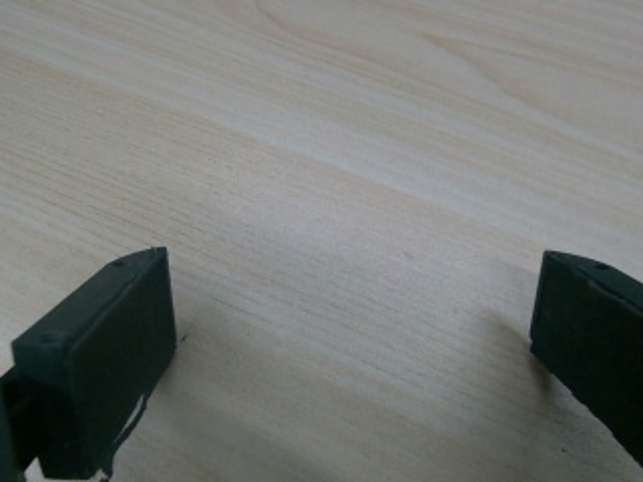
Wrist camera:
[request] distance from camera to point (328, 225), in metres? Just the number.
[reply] 0.118
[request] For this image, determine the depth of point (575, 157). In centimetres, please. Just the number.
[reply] 13.4
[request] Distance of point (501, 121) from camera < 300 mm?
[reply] Yes
